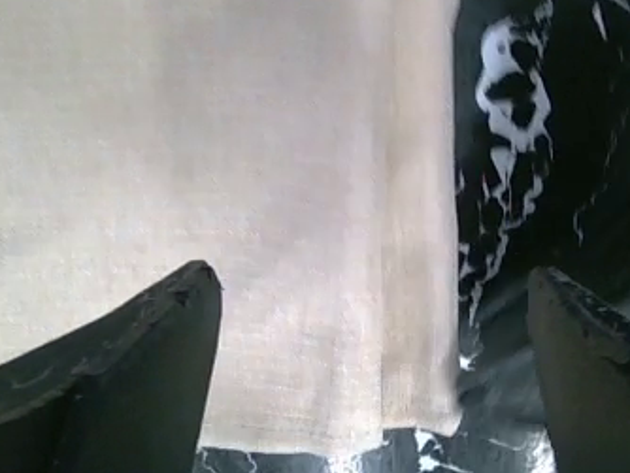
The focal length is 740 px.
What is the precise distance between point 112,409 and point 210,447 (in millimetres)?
184

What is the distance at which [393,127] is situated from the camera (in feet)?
0.730

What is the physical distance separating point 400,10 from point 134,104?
8.0 cm

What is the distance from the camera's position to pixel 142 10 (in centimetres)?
19.7

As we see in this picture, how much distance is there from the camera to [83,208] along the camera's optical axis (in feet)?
0.720

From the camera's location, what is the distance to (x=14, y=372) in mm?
93

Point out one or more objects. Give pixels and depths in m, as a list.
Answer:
- napkin (121, 14): 0.197 m

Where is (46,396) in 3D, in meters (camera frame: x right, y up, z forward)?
(-0.029, -0.017, 0.084)

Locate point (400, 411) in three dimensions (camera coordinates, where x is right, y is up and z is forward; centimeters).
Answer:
(3.3, -6.5, 27.7)

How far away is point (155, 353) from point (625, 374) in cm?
6.5

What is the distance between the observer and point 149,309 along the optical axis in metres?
0.117

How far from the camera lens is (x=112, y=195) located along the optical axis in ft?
0.718

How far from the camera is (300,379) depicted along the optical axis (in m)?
0.256

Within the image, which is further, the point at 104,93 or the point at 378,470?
the point at 378,470

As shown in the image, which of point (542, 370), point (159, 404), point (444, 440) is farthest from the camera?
point (444, 440)

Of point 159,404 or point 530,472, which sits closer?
point 159,404

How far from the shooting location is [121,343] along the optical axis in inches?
4.05

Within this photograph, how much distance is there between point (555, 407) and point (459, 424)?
163 mm
